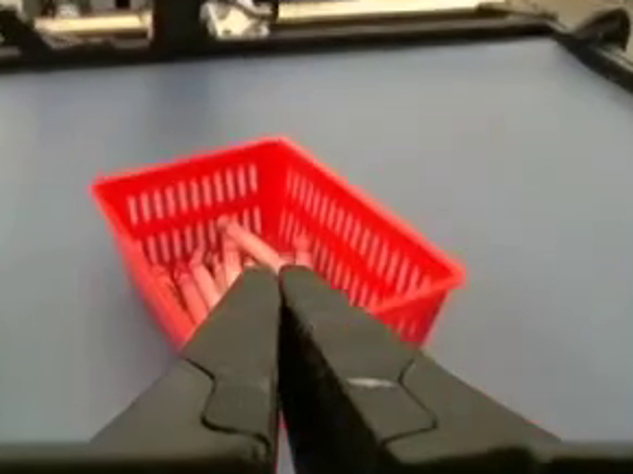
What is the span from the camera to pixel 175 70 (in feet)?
2.143

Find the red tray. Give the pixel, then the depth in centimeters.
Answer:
(394,264), 31.7 centimeters

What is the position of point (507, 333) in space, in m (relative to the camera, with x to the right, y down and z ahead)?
(0.087, 0.044, 0.348)

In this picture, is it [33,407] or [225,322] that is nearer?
[225,322]

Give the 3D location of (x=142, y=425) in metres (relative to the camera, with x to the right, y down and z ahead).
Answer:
(-0.015, 0.017, 0.062)

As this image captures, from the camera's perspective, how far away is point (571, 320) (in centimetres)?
35.9

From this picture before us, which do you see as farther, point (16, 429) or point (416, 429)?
point (16, 429)

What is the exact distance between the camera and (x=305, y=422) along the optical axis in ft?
0.286

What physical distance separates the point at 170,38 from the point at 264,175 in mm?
337

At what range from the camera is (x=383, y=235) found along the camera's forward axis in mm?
322

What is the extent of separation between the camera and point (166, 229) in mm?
361

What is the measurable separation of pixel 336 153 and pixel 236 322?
1.405ft

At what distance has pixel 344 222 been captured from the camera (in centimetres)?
34.4

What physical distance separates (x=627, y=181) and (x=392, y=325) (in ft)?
0.894

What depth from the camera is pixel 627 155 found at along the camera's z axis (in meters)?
0.512

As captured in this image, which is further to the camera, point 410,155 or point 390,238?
point 410,155

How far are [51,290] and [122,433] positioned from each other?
0.325m

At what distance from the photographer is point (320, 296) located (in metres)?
0.094
